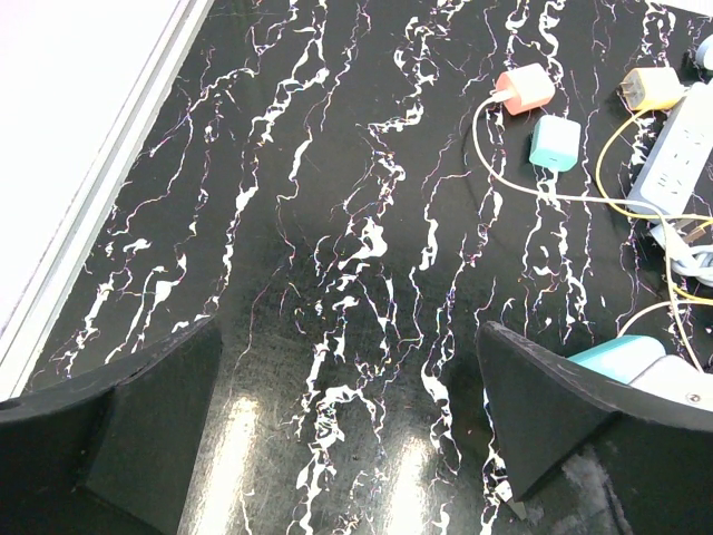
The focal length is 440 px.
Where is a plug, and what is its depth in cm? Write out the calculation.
Location: (652, 88)
Endpoints: (652, 67), (652, 108)
Span in the image = 108 - 67 = 41 px
True span ~ 4.4 cm
Depth = focal length * true span / span in the image = 440 * 4.4 / 41 = 47.2 cm
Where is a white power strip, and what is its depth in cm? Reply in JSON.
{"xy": [666, 178], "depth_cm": 41.7}
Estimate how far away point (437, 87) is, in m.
0.46
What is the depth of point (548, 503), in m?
0.10
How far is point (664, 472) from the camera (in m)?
0.06
